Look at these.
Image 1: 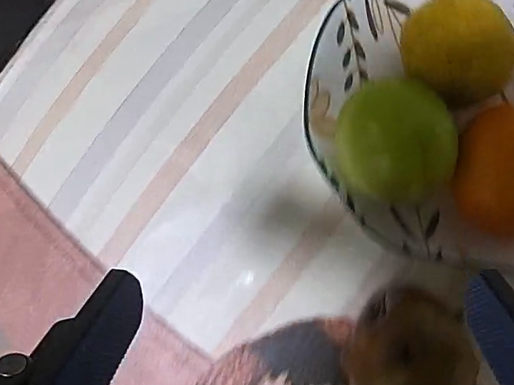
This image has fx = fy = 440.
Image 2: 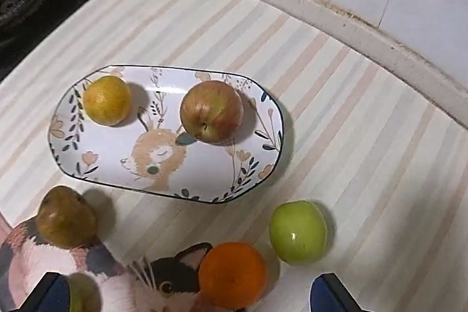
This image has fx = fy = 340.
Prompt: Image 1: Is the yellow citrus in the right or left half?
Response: right

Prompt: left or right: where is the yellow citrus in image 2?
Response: left

